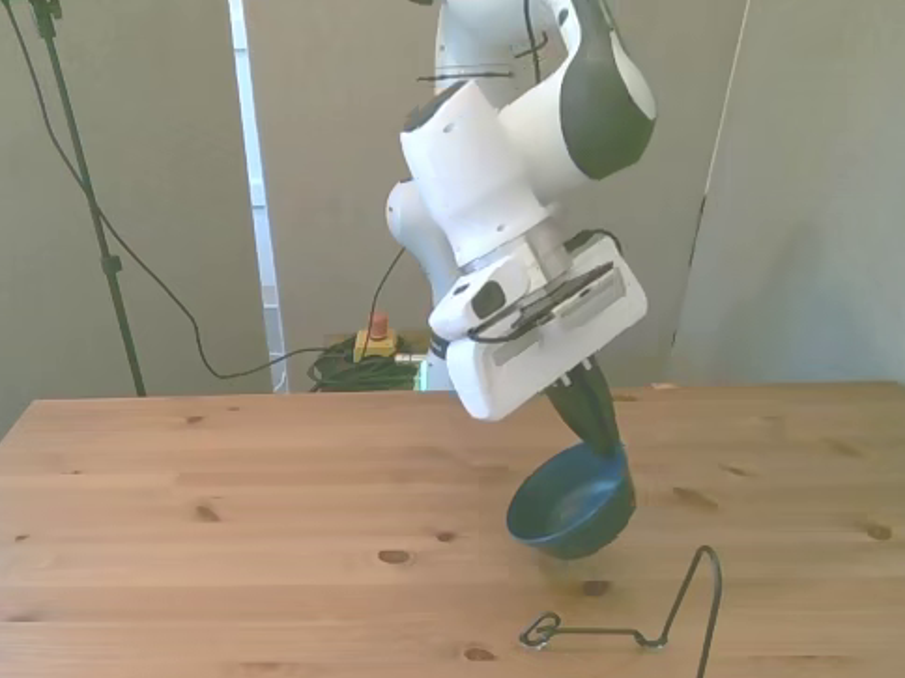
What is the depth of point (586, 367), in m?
0.656
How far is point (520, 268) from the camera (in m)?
0.597
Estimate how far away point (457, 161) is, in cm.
58.1
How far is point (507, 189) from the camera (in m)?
0.588
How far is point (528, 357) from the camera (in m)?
0.626
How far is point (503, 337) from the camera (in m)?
0.616
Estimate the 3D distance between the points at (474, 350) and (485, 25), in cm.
37.5
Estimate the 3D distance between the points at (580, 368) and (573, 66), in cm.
24.8
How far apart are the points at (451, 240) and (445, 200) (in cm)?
3.6
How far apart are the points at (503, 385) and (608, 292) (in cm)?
13.8
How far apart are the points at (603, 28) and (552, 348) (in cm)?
26.8
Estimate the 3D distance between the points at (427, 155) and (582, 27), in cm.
18.6
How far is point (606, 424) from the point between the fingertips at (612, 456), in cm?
3.5
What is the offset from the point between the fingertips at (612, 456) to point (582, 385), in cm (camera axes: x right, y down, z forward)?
-3.6, -6.3, -2.6
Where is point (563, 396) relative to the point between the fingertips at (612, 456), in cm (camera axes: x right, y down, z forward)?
-5.3, -5.3, -3.1
